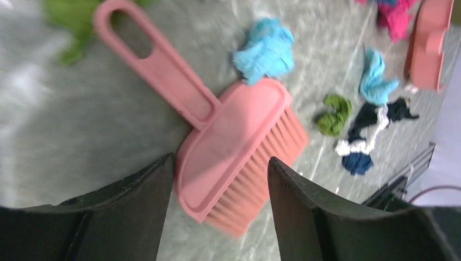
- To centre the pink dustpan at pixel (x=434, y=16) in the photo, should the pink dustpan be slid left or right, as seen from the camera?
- left
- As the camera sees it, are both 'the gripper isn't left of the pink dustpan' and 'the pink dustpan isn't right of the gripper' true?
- no
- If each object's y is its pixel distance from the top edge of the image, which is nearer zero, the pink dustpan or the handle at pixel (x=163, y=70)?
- the pink dustpan
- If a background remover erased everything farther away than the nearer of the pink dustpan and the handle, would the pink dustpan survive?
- no
